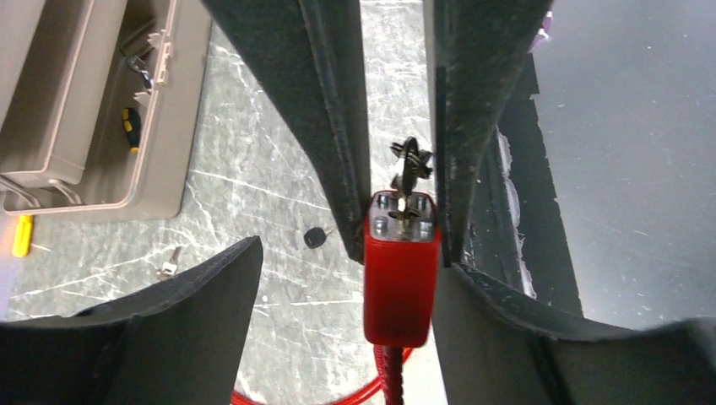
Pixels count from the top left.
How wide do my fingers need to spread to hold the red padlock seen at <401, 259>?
1.7 cm.

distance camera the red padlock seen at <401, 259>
8.4 cm.

